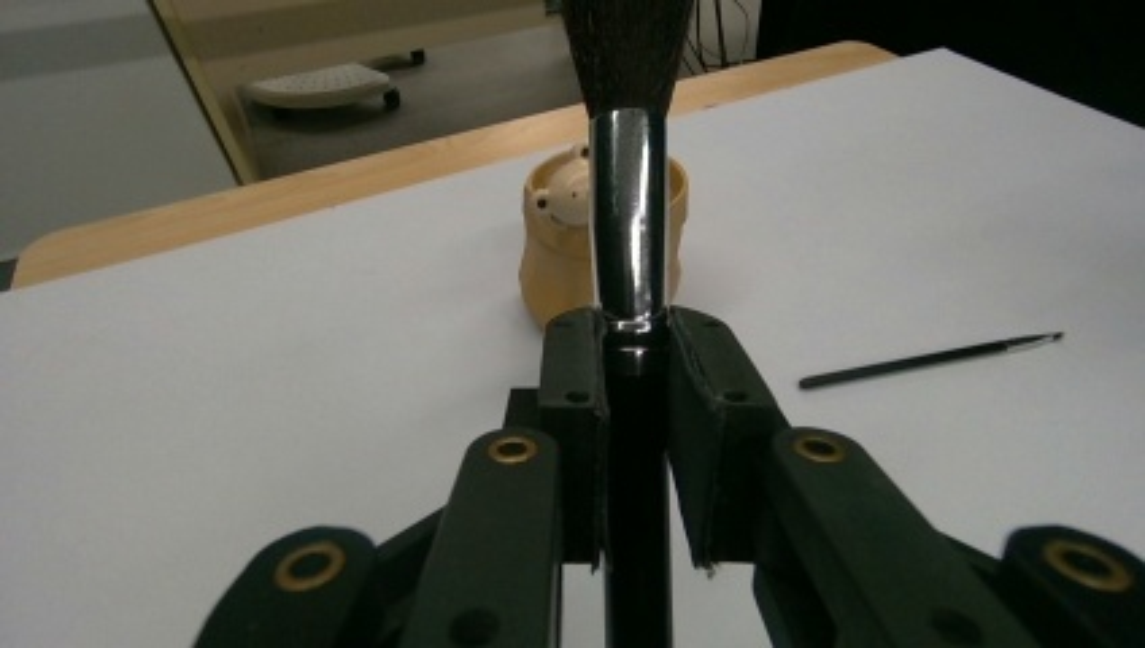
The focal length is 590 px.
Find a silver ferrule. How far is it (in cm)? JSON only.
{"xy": [625, 130], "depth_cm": 8.8}
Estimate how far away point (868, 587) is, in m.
0.049
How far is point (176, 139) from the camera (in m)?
1.228
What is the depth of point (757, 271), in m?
0.346
